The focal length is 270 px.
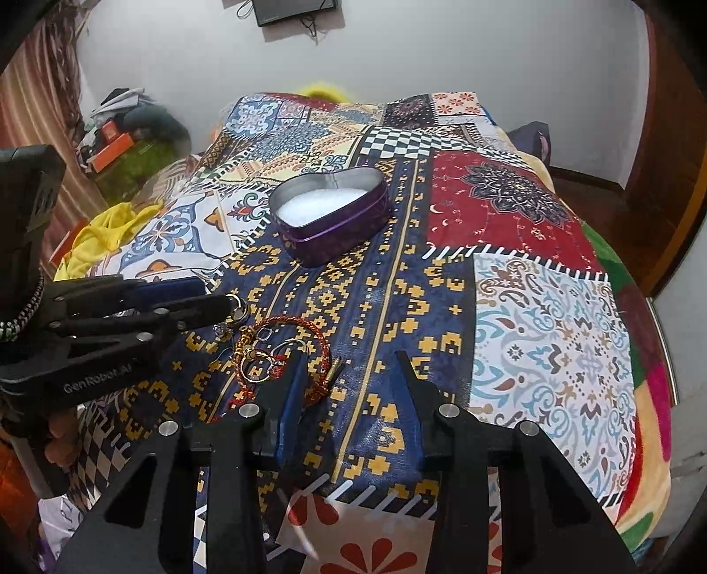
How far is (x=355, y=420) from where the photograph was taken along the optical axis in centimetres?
11.4

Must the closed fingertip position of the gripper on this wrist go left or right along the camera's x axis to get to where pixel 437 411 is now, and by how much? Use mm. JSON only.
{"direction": "right", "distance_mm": 27}

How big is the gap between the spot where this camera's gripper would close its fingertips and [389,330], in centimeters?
3.1

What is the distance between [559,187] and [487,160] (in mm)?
1527

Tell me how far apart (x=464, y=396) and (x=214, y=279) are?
0.192 m

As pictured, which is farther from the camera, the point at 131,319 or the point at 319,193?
the point at 319,193

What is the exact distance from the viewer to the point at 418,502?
85 millimetres

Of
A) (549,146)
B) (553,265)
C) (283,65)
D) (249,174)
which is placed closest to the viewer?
(553,265)

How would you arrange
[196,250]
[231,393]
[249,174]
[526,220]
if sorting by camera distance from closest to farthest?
[231,393], [526,220], [196,250], [249,174]

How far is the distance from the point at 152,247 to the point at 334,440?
23.7 cm

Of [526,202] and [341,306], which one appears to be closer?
[341,306]

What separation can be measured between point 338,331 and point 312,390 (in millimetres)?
37

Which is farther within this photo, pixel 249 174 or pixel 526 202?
pixel 249 174

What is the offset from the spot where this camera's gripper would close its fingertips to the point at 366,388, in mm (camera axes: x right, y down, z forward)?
(9, 9, -4)

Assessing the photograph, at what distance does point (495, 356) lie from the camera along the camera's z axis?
0.117m

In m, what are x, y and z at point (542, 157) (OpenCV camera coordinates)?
(0.947, -0.645, 0.936)

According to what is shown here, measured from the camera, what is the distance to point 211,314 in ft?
0.485

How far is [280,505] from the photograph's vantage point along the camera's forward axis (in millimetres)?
88

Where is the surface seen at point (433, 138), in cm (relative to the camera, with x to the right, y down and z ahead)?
(12.7, -22.1, 33.3)

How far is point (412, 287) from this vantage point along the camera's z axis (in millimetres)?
159

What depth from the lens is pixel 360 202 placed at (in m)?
0.184

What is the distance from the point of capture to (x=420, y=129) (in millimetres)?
534

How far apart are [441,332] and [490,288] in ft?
0.142

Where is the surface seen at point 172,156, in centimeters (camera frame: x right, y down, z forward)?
(-114.1, -89.6, 138.0)

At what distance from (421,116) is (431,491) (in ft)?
2.338

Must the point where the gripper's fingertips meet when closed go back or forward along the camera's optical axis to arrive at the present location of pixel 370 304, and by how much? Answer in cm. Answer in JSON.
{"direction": "forward", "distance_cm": 2.9}

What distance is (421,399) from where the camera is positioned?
0.083 m
